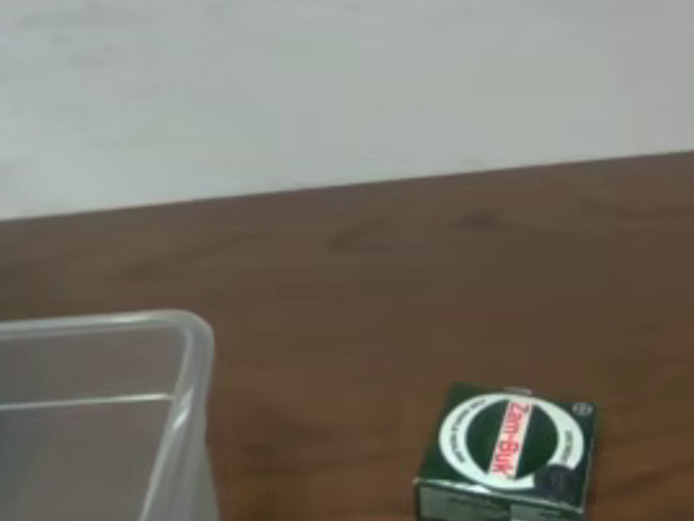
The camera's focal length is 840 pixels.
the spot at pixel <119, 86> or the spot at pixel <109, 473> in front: The spot at pixel <109, 473>.
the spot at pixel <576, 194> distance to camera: 56 cm.
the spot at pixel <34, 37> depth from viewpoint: 55 cm.
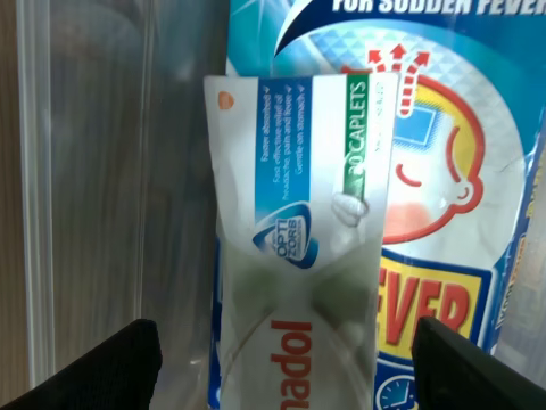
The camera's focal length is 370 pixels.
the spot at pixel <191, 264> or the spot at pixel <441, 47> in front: The spot at pixel <441, 47>.
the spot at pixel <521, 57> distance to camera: 11 cm.
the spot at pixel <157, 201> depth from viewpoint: 18 cm.
